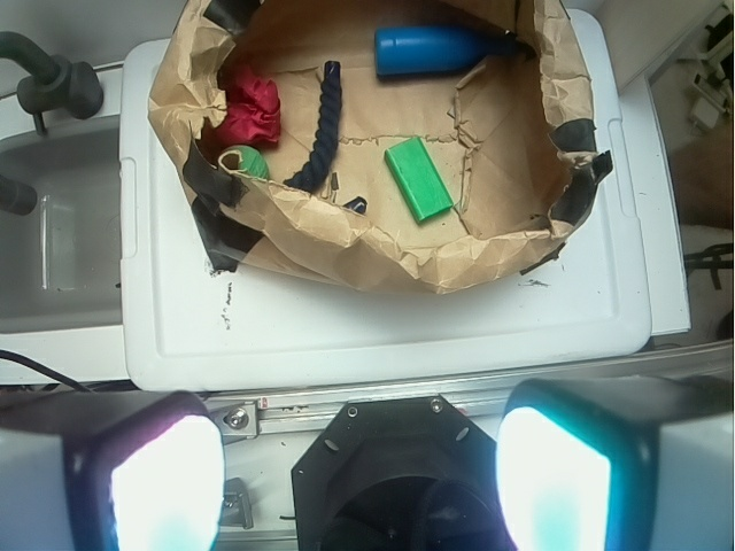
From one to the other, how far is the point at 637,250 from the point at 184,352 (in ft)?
1.27

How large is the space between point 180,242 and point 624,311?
37.1 cm

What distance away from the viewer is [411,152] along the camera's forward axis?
0.29 m

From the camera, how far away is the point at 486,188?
0.970 ft

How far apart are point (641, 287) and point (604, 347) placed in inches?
2.40

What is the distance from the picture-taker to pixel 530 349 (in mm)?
301

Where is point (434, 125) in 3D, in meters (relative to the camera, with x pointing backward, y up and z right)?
(-0.304, 0.126, 0.069)

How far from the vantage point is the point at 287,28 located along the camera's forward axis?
0.28m

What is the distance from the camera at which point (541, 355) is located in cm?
30.0

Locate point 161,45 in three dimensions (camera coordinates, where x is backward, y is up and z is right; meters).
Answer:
(-0.315, 0.207, -0.165)

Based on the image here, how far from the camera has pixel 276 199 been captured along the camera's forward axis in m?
0.19

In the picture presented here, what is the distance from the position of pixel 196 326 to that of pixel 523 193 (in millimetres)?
276

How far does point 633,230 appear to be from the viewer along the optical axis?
0.31 metres

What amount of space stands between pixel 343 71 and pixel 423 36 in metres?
0.07

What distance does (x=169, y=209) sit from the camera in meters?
0.31

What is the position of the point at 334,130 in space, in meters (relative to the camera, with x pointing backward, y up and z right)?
(-0.293, 0.117, -0.011)

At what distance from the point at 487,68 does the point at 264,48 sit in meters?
0.18

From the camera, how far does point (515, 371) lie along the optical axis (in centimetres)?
30.3
